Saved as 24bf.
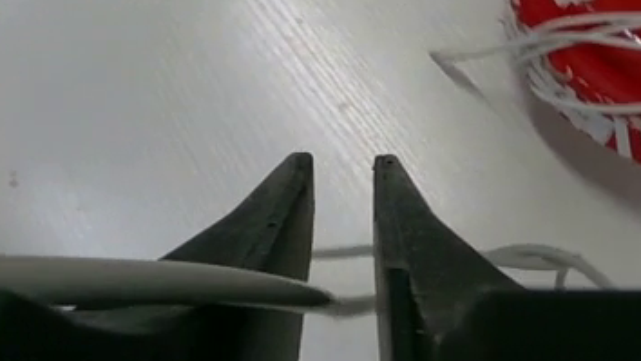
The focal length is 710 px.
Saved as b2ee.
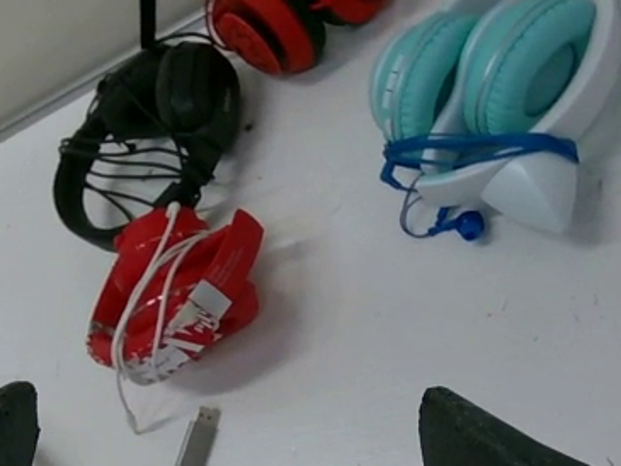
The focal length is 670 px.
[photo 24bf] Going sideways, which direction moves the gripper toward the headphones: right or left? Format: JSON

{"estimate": "right"}

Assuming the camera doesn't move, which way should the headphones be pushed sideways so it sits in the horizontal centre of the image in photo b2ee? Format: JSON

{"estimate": "right"}

